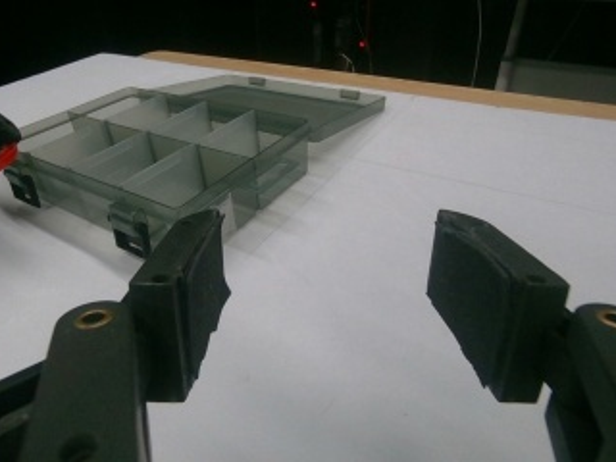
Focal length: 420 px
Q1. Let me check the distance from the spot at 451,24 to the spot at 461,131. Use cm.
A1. 140.2 centimeters

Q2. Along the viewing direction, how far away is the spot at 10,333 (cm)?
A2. 20.1 centimeters

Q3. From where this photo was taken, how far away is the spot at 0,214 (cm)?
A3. 28.8 centimeters

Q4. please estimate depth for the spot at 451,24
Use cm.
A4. 153.1 centimeters

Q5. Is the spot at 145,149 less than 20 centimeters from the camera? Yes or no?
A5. no

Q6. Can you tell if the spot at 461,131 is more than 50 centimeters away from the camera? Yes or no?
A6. no

